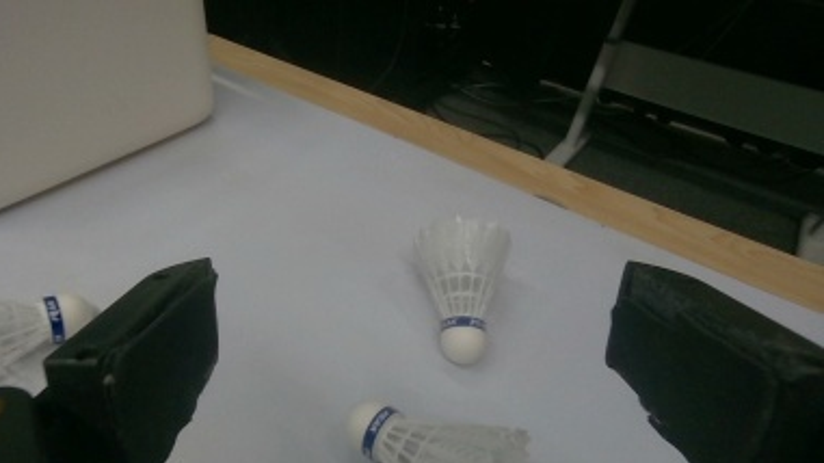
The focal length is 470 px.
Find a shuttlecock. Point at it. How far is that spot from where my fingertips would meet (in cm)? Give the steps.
Where the fingertips would meet: at (401, 295), depth ≈ 11.2 cm
Shuttlecock: at (461, 245), depth ≈ 27.7 cm
Ahead = object depth − fingertip depth = 27.7 − 11.2 = 16.5 cm
Right of the fingertips ≈ 4.9 cm
Down from the fingertips ≈ -1.7 cm
Distance = √(ahead² + right² + down²) = √(16.5² + 4.9² + (-1.7)²) = 17.3 cm
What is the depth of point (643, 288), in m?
0.083
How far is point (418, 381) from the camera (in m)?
0.266
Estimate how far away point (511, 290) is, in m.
0.321
